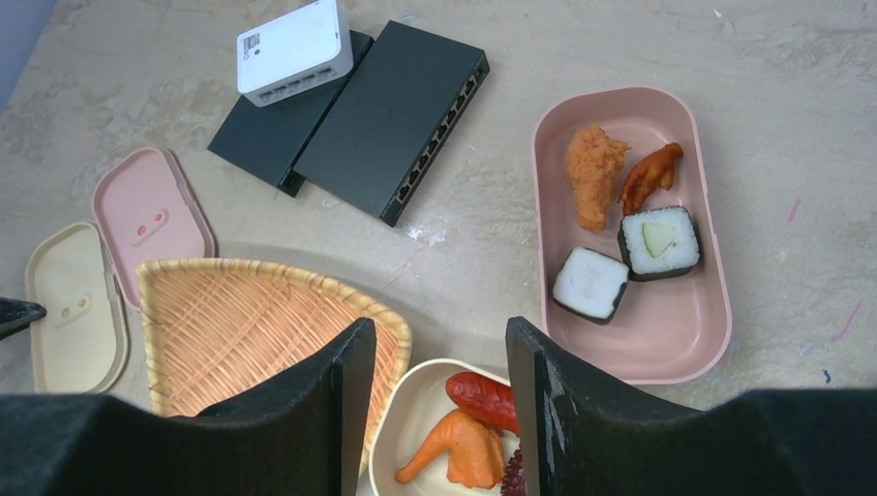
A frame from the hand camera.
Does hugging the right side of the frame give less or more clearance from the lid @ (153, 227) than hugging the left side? More.
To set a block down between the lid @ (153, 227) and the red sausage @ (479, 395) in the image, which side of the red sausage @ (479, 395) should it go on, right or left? Left.
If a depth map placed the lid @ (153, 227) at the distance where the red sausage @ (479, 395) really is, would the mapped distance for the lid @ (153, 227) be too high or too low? Too low.
